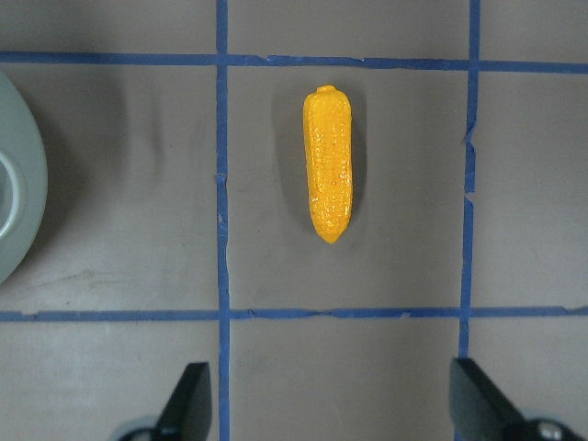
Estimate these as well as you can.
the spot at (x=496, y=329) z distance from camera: 42.6cm
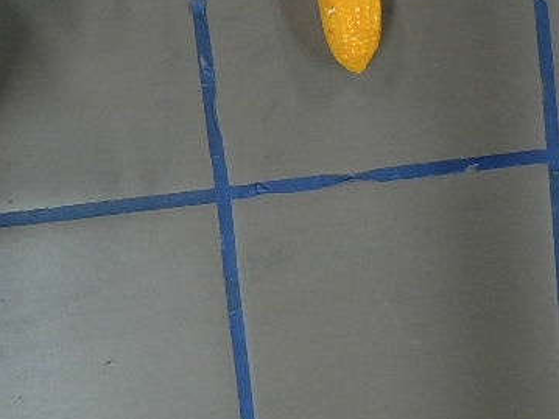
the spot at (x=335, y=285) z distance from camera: 51.7cm
